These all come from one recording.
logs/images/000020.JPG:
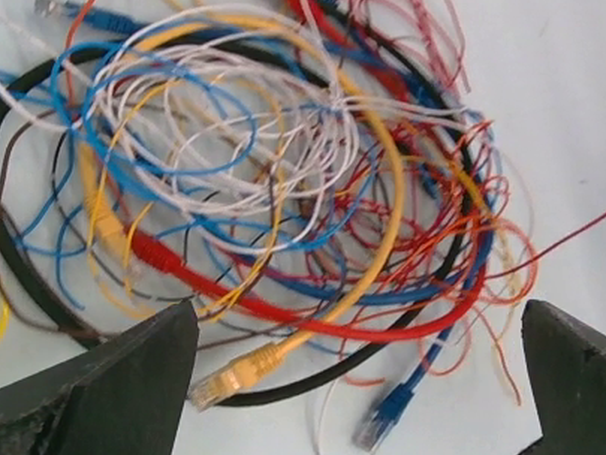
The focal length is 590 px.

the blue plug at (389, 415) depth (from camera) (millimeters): 324
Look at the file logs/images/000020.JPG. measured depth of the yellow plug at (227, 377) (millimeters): 268
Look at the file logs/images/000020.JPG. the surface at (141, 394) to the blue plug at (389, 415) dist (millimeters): 236
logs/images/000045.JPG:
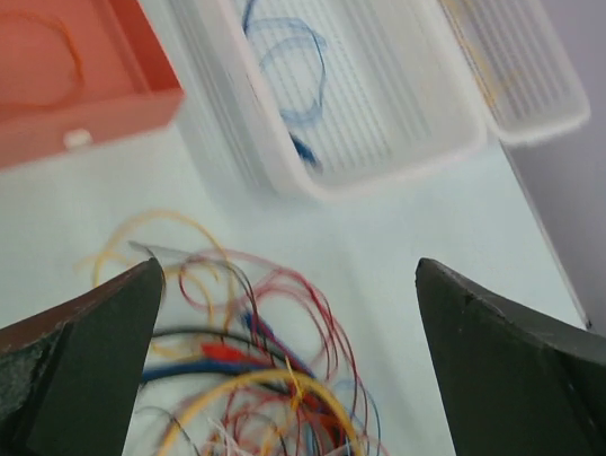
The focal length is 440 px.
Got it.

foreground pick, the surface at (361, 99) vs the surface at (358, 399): surface at (358, 399)
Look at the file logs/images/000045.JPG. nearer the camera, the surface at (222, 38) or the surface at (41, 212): surface at (41, 212)
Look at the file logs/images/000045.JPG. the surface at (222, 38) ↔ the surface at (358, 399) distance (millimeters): 370
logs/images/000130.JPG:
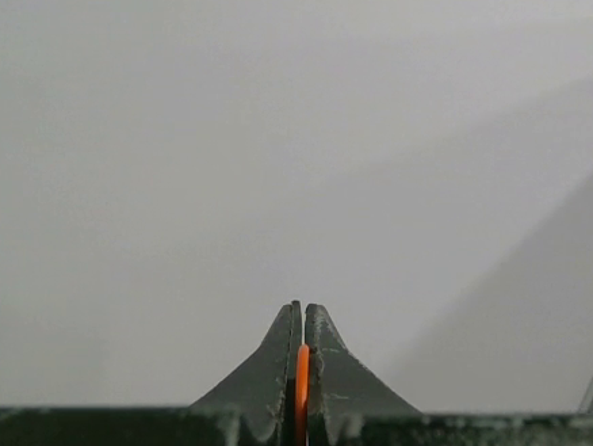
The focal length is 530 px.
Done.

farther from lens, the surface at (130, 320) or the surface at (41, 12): surface at (130, 320)
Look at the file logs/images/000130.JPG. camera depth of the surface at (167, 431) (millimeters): 33
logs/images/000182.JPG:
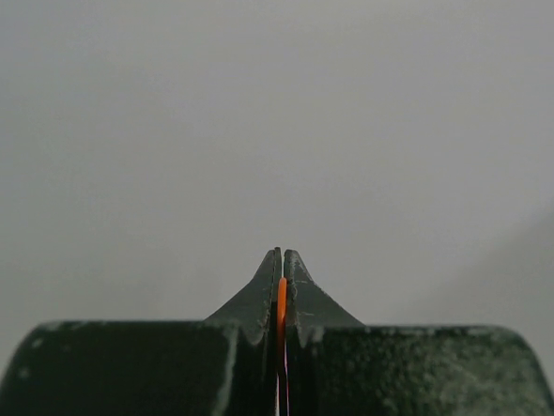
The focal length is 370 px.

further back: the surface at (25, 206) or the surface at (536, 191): surface at (536, 191)
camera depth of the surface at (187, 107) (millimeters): 227
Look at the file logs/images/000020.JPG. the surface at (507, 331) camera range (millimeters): 396
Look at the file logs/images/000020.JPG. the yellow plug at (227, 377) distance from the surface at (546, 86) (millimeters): 372
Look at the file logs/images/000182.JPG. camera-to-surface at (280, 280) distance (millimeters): 108
